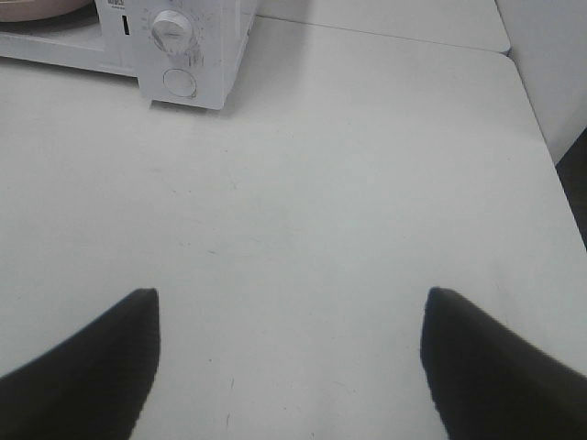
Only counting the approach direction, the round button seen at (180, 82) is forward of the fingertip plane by 40.8 cm.
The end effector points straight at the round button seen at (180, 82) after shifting 11.3 cm to the left and 1.6 cm up.
